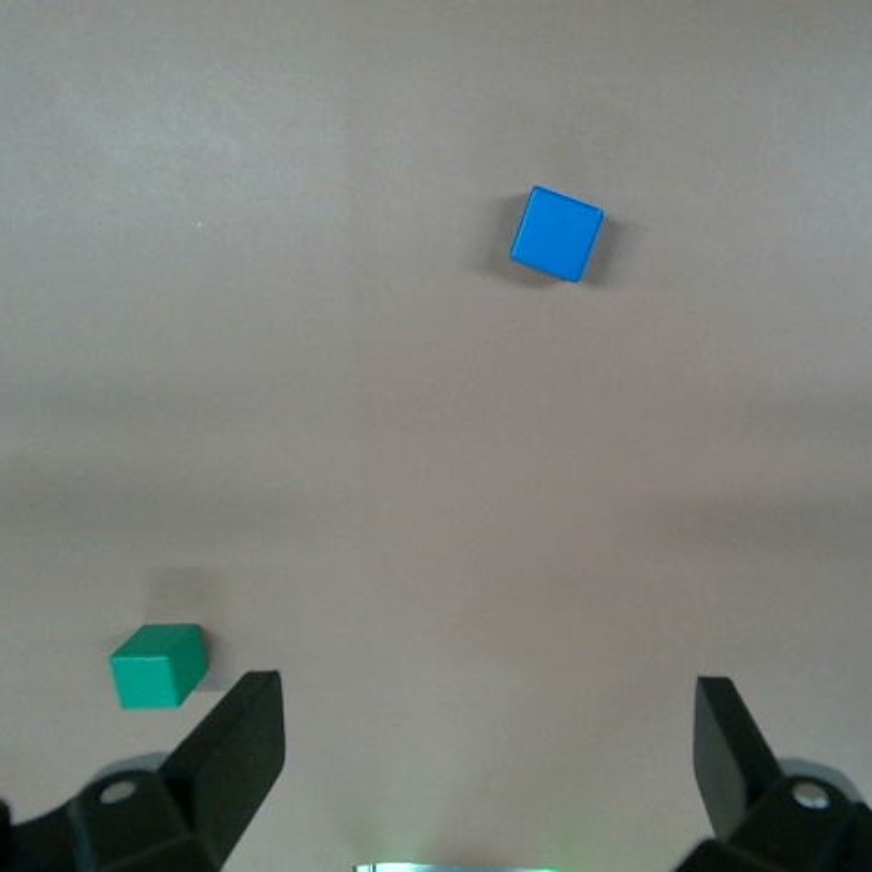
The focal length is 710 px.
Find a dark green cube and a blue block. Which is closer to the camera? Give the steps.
Dark green cube: pixel (158, 667), depth: about 55.7 cm
Blue block: pixel (556, 235), depth: about 46.1 cm
Depths: 46.1 < 55.7
Closer to the camera: blue block
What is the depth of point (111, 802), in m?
0.10
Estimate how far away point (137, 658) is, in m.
0.56
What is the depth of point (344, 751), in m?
0.64
